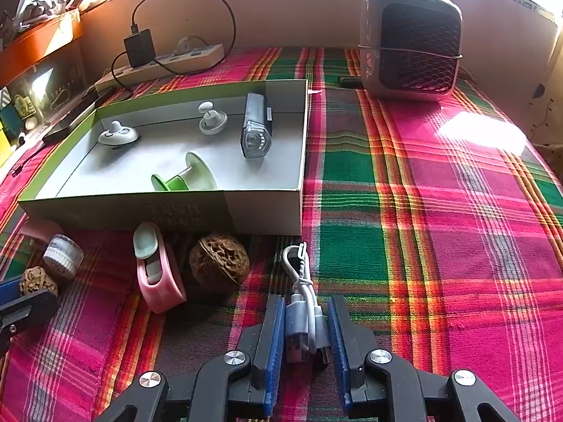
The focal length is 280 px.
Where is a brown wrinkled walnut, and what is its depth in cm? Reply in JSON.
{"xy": [218, 258], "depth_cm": 12.2}
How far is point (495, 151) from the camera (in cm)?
22.2
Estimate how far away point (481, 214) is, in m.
0.17
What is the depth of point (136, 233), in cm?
13.3
